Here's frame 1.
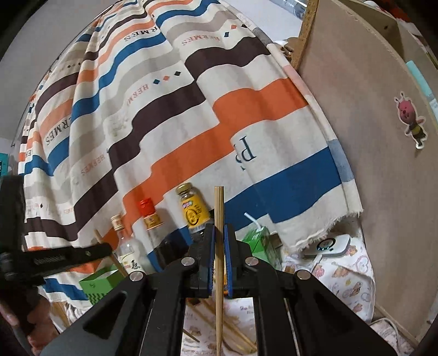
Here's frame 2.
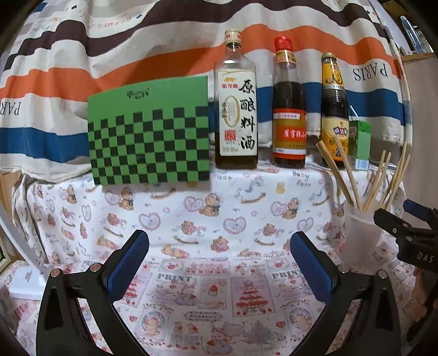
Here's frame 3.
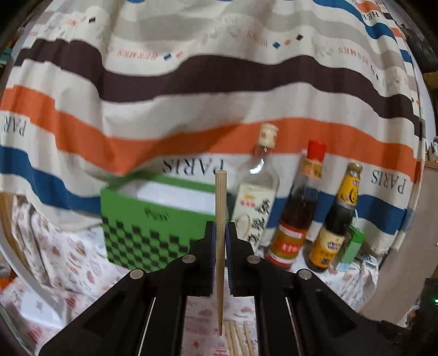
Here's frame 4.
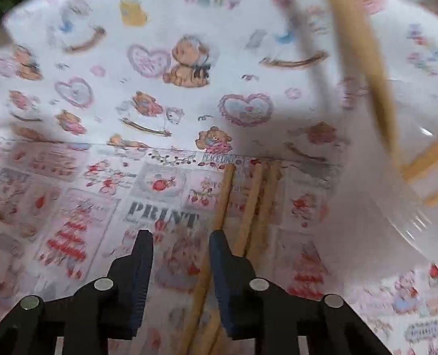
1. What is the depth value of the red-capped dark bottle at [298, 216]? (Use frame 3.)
Around 26.8 cm
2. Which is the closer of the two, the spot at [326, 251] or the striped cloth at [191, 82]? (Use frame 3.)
The striped cloth at [191, 82]
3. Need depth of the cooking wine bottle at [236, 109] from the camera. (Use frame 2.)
Around 23.7 cm
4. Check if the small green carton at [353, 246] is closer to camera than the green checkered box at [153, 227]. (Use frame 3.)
No
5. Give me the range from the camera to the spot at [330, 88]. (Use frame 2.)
Around 23.1 cm
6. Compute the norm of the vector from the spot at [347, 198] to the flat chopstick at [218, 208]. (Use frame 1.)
Around 21.6 cm
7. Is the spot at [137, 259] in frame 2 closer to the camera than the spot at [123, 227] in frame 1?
Yes
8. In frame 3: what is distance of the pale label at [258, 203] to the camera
Around 25.2 cm
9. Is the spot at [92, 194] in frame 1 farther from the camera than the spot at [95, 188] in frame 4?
Yes
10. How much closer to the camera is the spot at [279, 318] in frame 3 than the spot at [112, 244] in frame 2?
21.2 cm
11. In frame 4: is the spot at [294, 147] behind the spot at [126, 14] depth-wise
Yes
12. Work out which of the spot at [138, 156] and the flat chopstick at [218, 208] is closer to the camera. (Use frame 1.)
The flat chopstick at [218, 208]
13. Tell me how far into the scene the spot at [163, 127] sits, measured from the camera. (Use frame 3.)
Around 23.4 cm
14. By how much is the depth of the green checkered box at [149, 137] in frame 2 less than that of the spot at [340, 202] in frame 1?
3.2 cm
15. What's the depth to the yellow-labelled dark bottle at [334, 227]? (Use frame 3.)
Around 27.0 cm
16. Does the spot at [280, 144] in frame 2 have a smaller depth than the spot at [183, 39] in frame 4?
No
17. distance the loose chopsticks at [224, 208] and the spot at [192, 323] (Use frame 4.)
Around 8.4 cm
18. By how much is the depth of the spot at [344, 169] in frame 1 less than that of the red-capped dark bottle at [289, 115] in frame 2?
5.0 cm
